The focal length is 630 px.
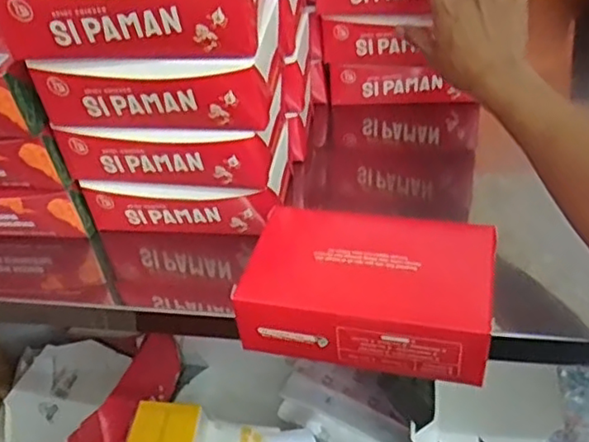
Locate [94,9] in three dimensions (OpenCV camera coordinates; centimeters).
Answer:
(-13.4, -14.1, 42.4)

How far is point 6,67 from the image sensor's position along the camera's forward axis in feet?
1.58

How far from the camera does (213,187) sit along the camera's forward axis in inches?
21.41

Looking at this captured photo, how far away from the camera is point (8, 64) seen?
18.89 inches

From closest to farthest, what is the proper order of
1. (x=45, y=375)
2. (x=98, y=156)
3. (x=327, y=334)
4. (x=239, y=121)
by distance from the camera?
(x=327, y=334) → (x=239, y=121) → (x=98, y=156) → (x=45, y=375)

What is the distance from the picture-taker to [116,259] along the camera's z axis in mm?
637

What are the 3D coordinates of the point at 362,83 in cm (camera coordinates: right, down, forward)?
(7.9, -16.1, 73.9)

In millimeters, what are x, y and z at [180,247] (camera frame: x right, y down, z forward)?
(-109, 25, 607)

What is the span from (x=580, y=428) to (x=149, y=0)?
833mm

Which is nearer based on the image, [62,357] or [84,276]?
[84,276]

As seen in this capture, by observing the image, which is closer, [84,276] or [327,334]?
[327,334]

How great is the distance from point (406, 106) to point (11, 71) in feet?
1.45

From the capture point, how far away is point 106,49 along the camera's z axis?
1.483ft

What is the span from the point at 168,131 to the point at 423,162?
383mm

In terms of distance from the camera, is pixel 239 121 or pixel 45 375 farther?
pixel 45 375

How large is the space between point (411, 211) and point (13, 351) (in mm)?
818

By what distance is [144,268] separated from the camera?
2.060 ft

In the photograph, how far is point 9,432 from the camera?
1.05 meters

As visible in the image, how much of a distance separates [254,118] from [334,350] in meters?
0.19

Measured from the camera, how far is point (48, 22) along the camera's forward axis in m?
0.43

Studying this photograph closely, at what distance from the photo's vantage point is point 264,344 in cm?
46.9

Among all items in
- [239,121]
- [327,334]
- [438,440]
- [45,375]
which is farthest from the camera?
[45,375]

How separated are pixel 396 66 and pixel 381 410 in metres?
0.57
